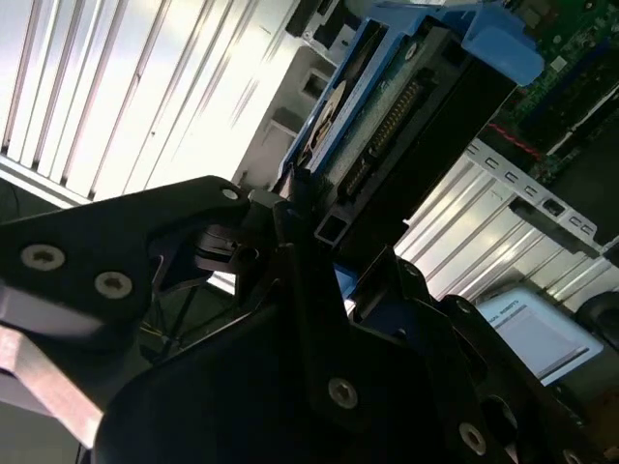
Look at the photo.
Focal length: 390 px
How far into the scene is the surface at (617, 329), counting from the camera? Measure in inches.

About 22.5 inches.

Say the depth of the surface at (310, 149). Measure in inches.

About 7.0 inches.

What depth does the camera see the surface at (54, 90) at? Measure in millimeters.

About 464 millimeters.

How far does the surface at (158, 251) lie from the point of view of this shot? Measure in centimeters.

About 8.9 centimeters.

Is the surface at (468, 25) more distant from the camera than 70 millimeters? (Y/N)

Y.

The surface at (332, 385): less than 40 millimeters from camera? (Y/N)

N.

